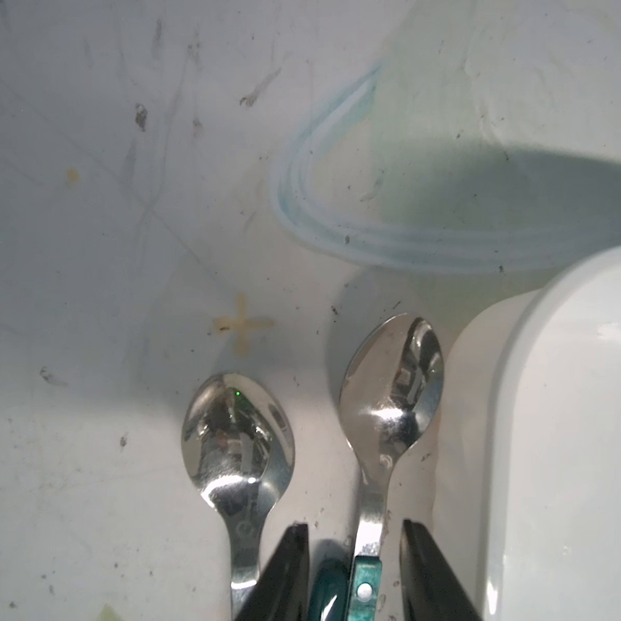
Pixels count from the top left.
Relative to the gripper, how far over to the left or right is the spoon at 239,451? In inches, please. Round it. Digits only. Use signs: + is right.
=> -2
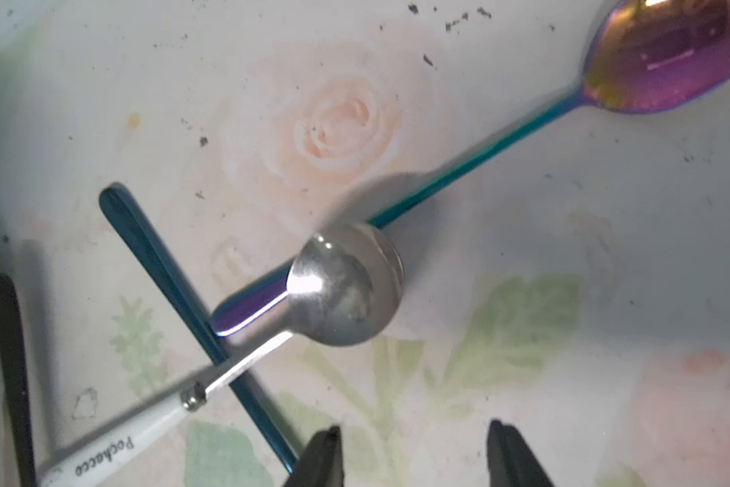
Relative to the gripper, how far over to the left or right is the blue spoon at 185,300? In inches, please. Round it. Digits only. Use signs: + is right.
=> -3
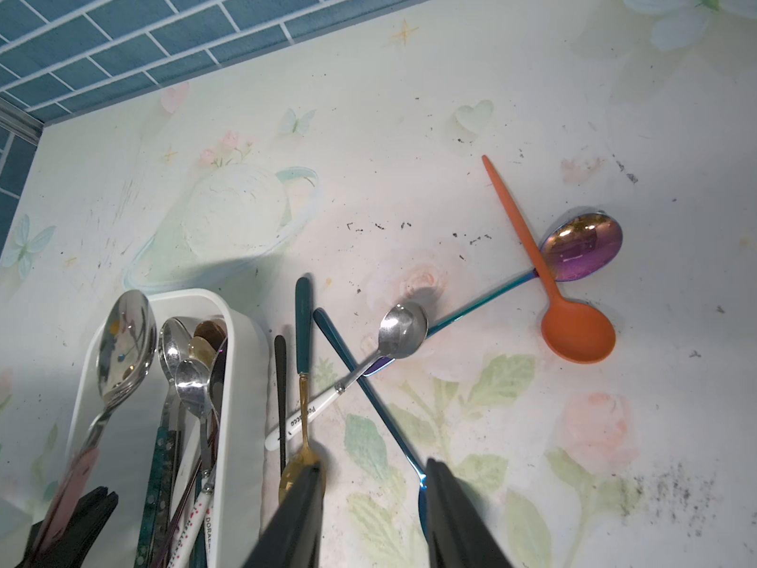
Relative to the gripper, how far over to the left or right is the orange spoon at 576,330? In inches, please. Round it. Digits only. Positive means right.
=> 6
